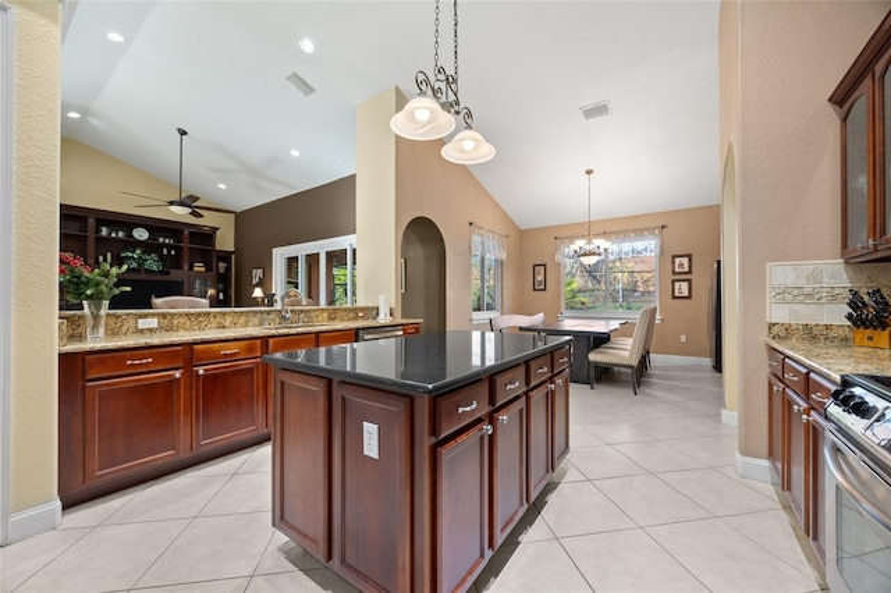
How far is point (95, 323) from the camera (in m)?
2.223
